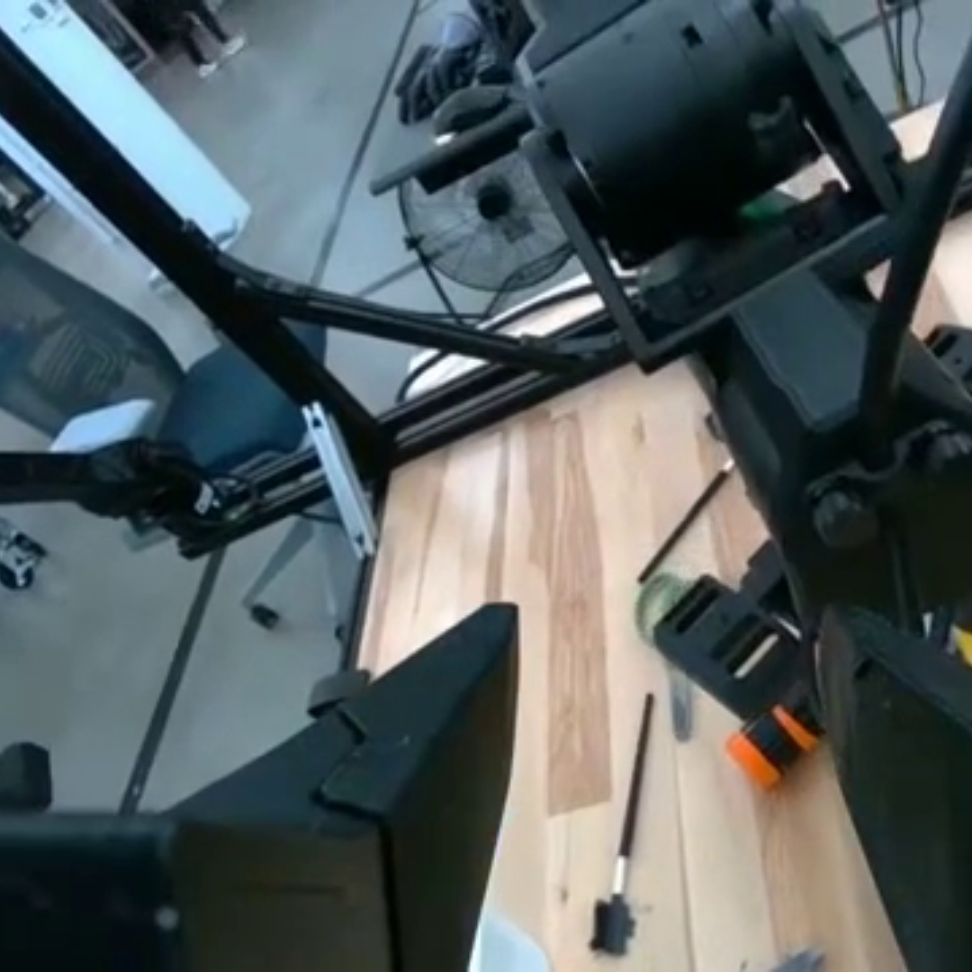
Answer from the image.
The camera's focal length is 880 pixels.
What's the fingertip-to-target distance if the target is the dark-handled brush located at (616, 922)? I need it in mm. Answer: 428 millimetres
